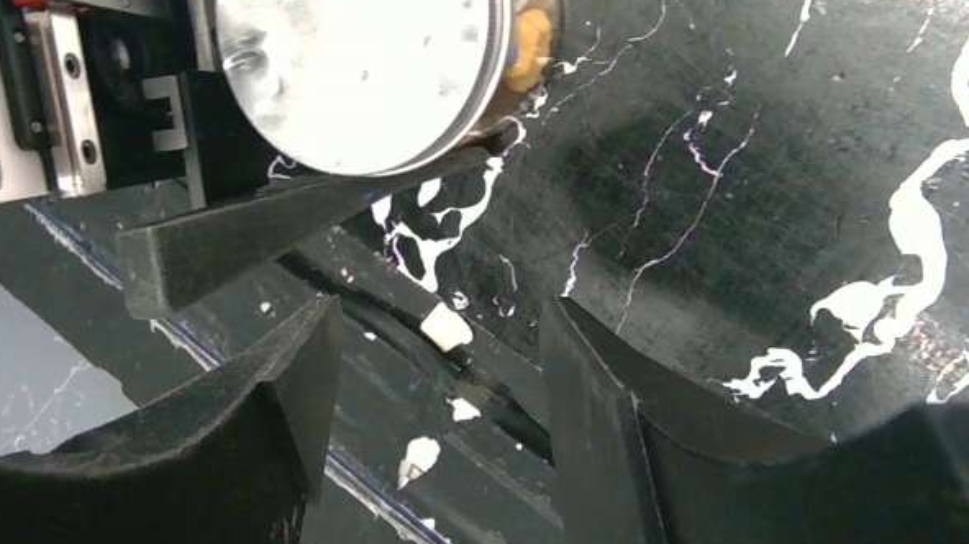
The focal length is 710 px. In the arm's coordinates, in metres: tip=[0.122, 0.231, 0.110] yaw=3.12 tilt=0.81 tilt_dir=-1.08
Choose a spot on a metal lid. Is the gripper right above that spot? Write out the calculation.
Metal lid: at (363, 18)
Spot straight below the gripper: (575, 227)
Gap right in the image ≈ -0.037 m
Gap up in the image ≈ 0.063 m
Image right, in the arm's axes = (cos(yaw), sin(yaw)) = (cos(3.12), sin(3.12)) = (-1.000, 0.022)
Image up, in the arm's axes = (-sin(yaw), cos(yaw)) = (-0.022, -1.000)
Move = gap right · image right + gap up · image up = -0.037 · (-1.000, 0.022) + 0.063 · (-0.022, -1.000) = (0.036, -0.064) m
Goal = tip + move = (0.122, 0.231) + (0.036, -0.064) = (0.158, 0.167) m
Length of the move = √(0.036² + (-0.064)²) = 0.073 m
Lined up (within 0.02 m)? 0.073 ≥ 0.02, so no
